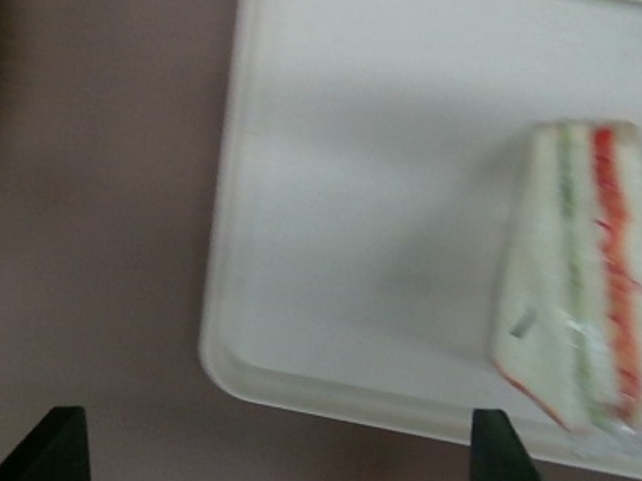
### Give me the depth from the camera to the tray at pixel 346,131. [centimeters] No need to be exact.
The camera is 34 cm from the tray at pixel 346,131.

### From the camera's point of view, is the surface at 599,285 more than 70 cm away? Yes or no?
no

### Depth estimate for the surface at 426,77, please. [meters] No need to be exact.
About 0.32 m.

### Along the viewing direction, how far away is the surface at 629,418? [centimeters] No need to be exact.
I'd say 28 cm.

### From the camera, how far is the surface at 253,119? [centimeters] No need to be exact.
Close to 34 cm.

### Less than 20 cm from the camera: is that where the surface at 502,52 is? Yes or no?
no

